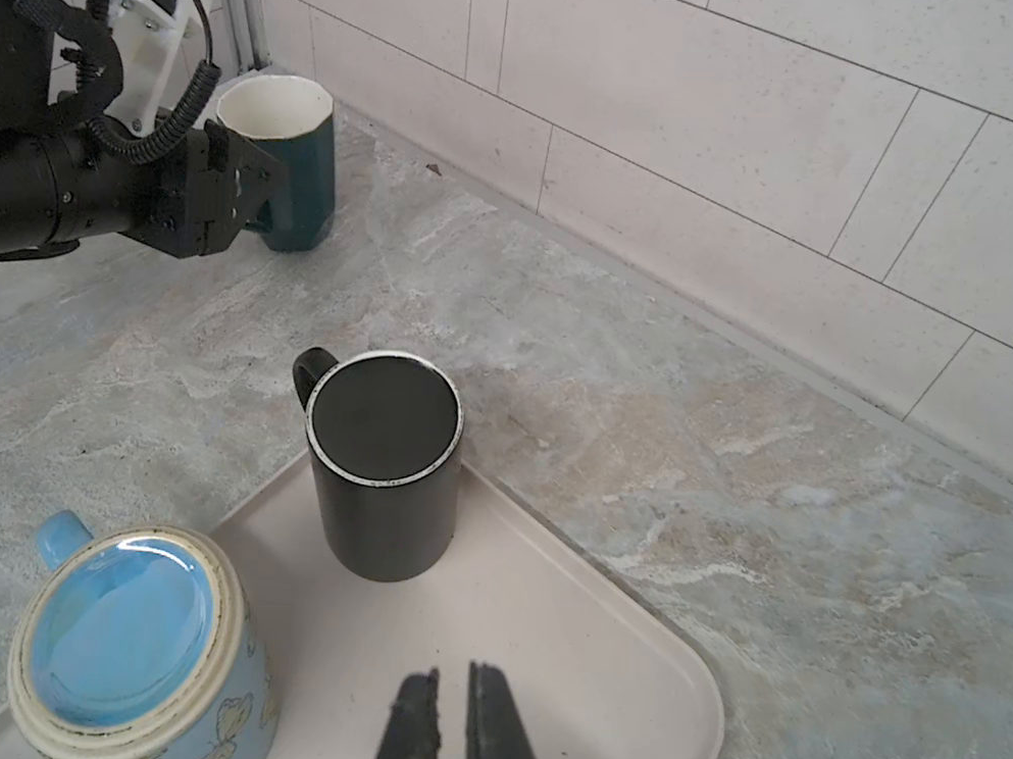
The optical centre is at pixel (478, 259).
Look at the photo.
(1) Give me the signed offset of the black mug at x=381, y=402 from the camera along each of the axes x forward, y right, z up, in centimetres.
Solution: (35.6, -3.7, -4.0)
